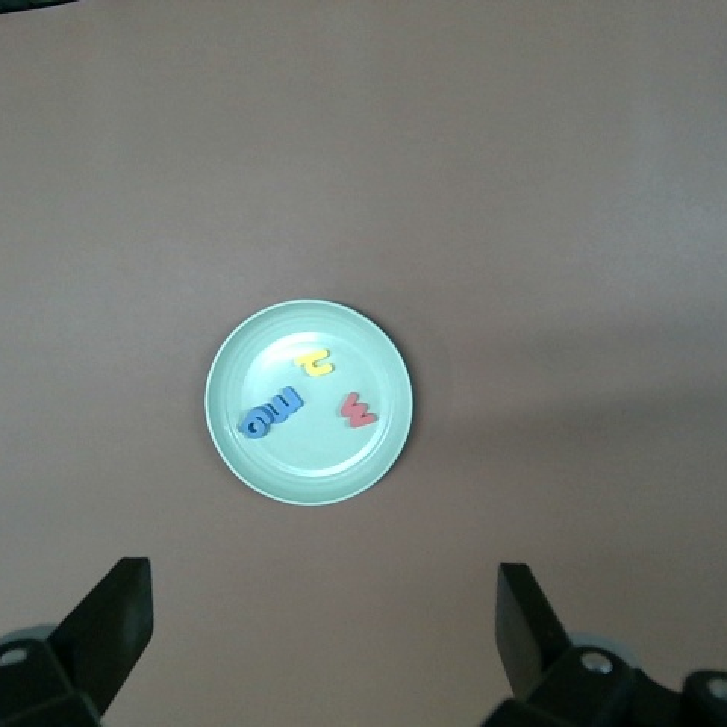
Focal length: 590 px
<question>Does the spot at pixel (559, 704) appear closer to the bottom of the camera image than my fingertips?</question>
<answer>Yes.</answer>
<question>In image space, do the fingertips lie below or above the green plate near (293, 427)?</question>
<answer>Below.</answer>
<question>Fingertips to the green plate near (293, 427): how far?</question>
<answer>Approximately 0.427 m.</answer>
